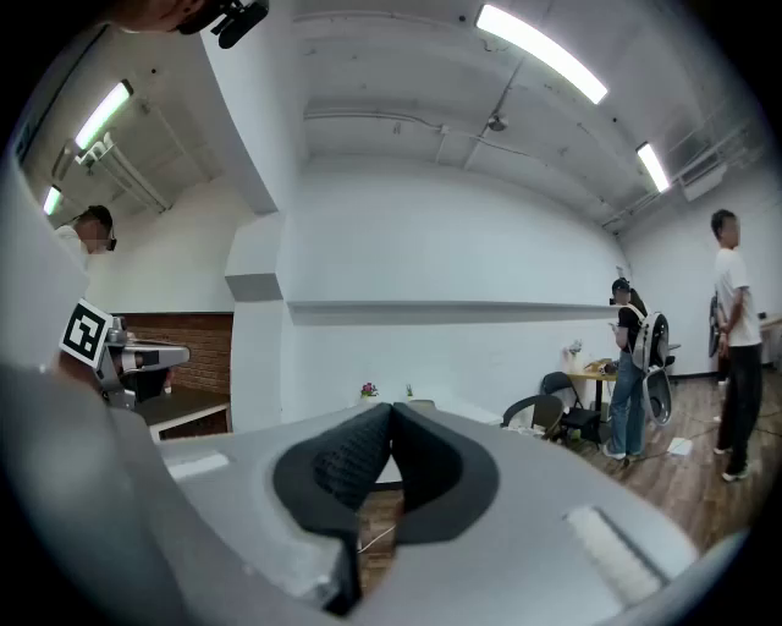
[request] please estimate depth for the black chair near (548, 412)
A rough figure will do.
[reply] About 113 cm
